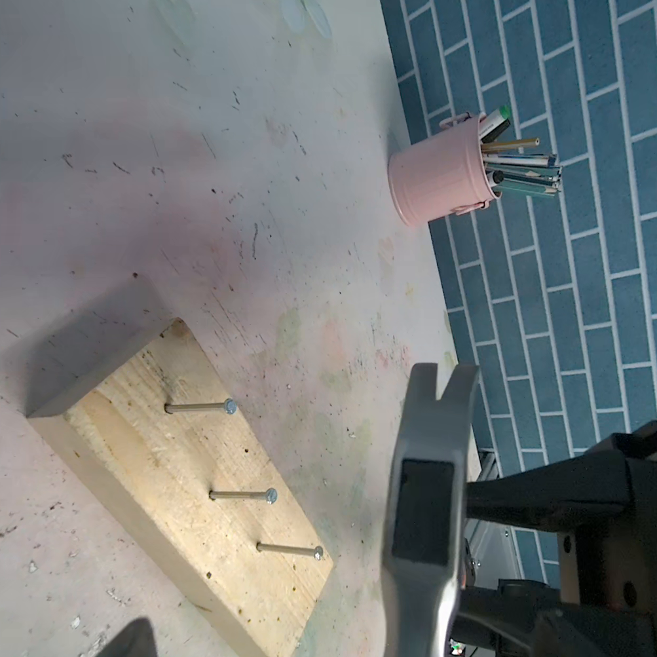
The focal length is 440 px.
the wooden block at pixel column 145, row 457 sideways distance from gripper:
left 10 cm
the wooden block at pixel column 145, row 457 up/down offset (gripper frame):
down 4 cm
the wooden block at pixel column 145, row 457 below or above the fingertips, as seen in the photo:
above
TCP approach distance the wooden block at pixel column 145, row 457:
11 cm
